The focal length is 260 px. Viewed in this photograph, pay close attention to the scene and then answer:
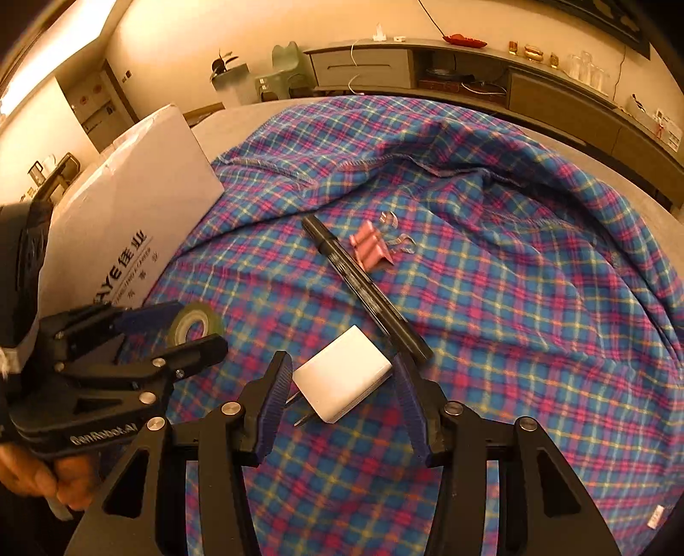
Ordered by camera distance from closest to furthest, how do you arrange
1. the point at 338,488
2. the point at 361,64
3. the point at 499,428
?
the point at 499,428 → the point at 338,488 → the point at 361,64

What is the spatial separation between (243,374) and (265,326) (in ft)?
0.111

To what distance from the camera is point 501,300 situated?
0.454 feet

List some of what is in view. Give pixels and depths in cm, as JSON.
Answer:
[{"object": "long black marker pen", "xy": [366, 291], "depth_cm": 14.5}]

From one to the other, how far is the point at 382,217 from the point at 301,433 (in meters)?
0.150

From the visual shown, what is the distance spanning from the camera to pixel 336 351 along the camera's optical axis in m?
0.122

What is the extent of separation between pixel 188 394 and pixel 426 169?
24.6cm

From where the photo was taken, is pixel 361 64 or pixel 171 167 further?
pixel 361 64

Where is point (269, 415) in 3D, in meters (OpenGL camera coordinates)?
(-0.023, -0.041, -0.076)

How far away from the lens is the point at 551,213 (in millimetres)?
141

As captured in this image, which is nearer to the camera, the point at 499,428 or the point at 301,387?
the point at 499,428

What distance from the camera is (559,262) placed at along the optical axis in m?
0.135

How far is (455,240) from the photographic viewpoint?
0.162 meters

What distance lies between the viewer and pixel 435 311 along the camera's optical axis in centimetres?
13.9

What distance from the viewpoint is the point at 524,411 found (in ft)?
0.335

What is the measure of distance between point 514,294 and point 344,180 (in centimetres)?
14.6

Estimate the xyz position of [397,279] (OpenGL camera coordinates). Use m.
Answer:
(0.034, 0.006, -0.157)

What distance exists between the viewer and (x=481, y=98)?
2.886 ft
